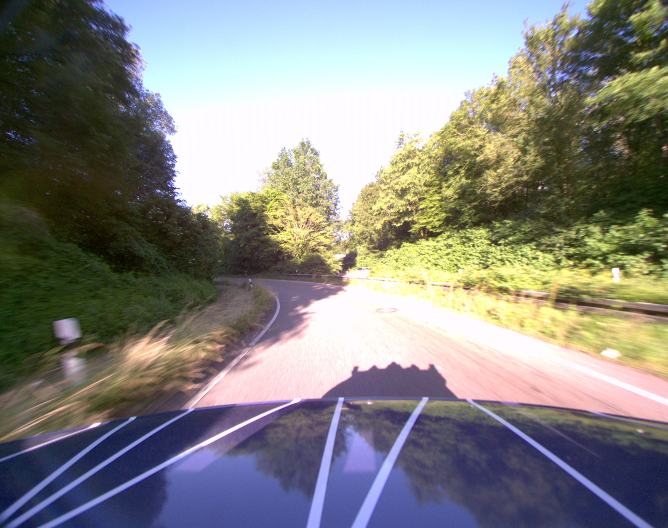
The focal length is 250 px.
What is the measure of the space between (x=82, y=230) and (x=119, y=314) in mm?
10184

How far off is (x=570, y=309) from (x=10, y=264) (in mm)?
13276

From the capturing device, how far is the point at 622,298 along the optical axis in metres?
4.11

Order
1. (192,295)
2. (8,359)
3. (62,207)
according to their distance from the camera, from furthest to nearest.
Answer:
(62,207)
(192,295)
(8,359)

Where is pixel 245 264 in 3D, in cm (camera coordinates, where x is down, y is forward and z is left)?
(18, 4213, 1463)

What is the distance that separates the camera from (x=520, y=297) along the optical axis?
618 cm

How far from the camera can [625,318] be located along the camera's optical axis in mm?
4005

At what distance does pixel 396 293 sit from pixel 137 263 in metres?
14.0

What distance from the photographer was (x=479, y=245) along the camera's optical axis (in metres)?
24.1

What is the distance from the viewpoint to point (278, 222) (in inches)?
1496

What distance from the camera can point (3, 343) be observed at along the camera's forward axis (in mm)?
4856

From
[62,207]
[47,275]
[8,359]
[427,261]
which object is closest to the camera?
[8,359]

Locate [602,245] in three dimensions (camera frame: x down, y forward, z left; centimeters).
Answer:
(-108, 1419, -1584)

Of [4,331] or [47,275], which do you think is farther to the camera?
[47,275]

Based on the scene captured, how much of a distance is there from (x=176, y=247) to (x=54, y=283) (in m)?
11.9

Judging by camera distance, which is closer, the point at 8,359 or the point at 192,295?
the point at 8,359

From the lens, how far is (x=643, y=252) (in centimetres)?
1237

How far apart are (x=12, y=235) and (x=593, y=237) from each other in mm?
26718

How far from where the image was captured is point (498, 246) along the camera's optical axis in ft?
77.2

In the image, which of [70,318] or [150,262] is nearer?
[70,318]

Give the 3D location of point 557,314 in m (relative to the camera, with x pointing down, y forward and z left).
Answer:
(1.11, 5.24, -4.90)

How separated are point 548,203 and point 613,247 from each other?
21.7 ft

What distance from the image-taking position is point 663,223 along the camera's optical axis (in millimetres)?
12409
